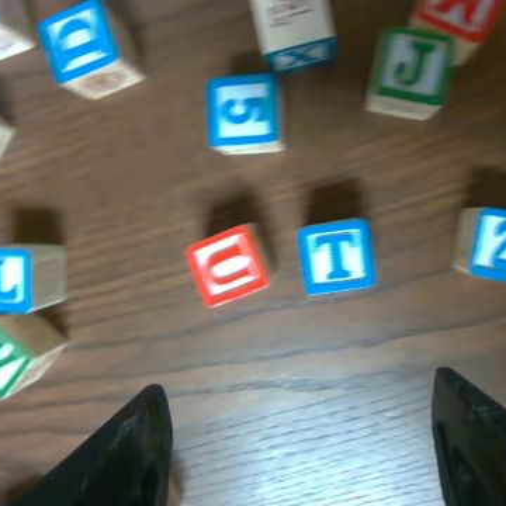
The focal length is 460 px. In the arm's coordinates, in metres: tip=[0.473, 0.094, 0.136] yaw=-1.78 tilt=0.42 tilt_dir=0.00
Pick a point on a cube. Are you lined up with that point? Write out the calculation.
Cube: at (87, 42)
Going straight down, the gripper lands at: (313, 313)
Error right in the picture ≈ -0.100 m
Error up in the picture ≈ 0.126 m
Picture right, in the arm's axes = (cos(yaw), sin(yaw)) = (cos(-1.78), sin(-1.78)) = (-0.208, -0.978)
Picture up, in the arm's axes = (-sin(yaw), cos(yaw)) = (0.978, -0.208)
Move = error right * picture right + error up * picture up = -0.100 * (-0.208, -0.978) + 0.126 * (0.978, -0.208) = (0.144, 0.072) m
Goal = tip + move = (0.473, 0.094) + (0.144, 0.072) = (0.617, 0.166) m
Distance to move = sqrt(0.144^2 + 0.072^2) = 0.161 m
Lined up (within 0.02 m)? 0.161 >= 0.02, so no
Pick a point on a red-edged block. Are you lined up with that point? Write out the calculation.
Red-edged block: at (225, 259)
Going straight down, the gripper lands at: (313, 313)
Error right in the picture ≈ -0.039 m
Error up in the picture ≈ 0.029 m
Picture right, in the arm's axes = (cos(yaw), sin(yaw)) = (cos(-1.78), sin(-1.78)) = (-0.208, -0.978)
Picture up, in the arm's axes = (-sin(yaw), cos(yaw)) = (0.978, -0.208)
Move = error right * picture right + error up * picture up = -0.039 * (-0.208, -0.978) + 0.029 * (0.978, -0.208) = (0.036, 0.032) m
Goal = tip + move = (0.473, 0.094) + (0.036, 0.032) = (0.509, 0.126) m
Distance to move = sqrt(0.036^2 + 0.032^2) = 0.048 m
Lined up (within 0.02 m)? 0.048 >= 0.02, so no
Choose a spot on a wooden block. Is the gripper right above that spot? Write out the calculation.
Wooden block: at (16, 349)
Going straight down, the gripper lands at: (313, 313)
Error right in the picture ≈ -0.142 m
Error up in the picture ≈ -0.016 m
Picture right, in the arm's axes = (cos(yaw), sin(yaw)) = (cos(-1.78), sin(-1.78)) = (-0.208, -0.978)
Picture up, in the arm's axes = (-sin(yaw), cos(yaw)) = (0.978, -0.208)
Move = error right * picture right + error up * picture up = -0.142 * (-0.208, -0.978) + (-0.016) * (0.978, -0.208) = (0.014, 0.142) m
Goal = tip + move = (0.473, 0.094) + (0.014, 0.142) = (0.487, 0.236) m
Distance to move = sqrt(0.014^2 + 0.142^2) = 0.143 m
Lined up (within 0.02 m)? 0.143 >= 0.02, so no
